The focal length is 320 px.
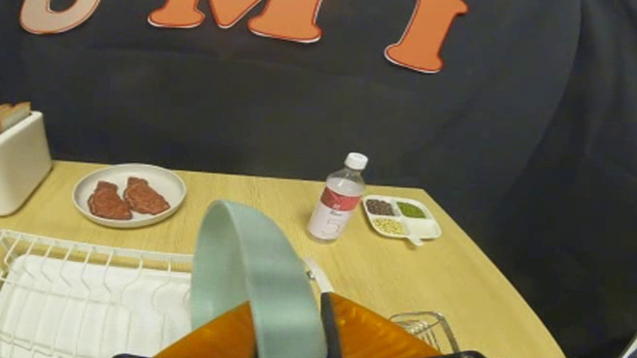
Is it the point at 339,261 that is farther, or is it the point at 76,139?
the point at 76,139

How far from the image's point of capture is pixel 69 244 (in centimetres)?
27.6

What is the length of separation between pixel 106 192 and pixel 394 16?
66.7cm

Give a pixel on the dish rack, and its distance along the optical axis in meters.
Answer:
(48, 303), 0.240 meters

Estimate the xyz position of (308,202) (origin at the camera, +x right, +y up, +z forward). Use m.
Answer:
(-0.019, -0.050, 0.600)

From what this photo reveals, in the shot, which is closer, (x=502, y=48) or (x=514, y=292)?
(x=514, y=292)

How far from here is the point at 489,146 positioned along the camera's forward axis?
796mm

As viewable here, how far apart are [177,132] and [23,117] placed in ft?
1.077

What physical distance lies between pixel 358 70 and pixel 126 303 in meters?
0.617

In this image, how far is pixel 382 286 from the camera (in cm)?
45.0

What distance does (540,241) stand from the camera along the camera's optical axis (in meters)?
0.803

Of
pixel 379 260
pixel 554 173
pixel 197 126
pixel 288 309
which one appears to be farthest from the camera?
pixel 554 173

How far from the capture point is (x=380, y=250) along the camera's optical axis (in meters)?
0.528

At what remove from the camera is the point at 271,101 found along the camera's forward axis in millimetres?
622

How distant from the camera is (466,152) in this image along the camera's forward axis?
796 millimetres

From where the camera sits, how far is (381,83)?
0.647m

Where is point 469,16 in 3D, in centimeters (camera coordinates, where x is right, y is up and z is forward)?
(35.7, 42.8, 58.0)

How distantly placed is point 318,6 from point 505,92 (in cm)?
53.4
